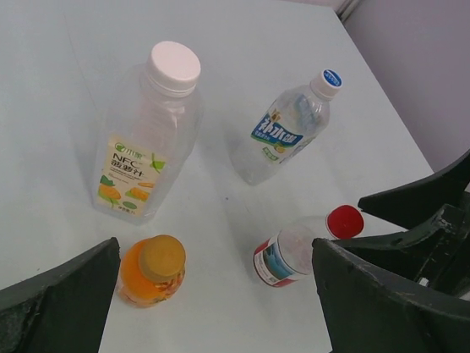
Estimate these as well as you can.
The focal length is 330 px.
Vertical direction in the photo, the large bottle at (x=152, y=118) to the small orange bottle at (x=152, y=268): down.
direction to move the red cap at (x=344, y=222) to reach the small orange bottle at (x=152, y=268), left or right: left
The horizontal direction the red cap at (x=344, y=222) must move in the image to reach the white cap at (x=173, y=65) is left.
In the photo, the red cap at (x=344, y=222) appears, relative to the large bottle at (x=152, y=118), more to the right.
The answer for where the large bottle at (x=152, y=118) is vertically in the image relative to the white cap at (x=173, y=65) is down.
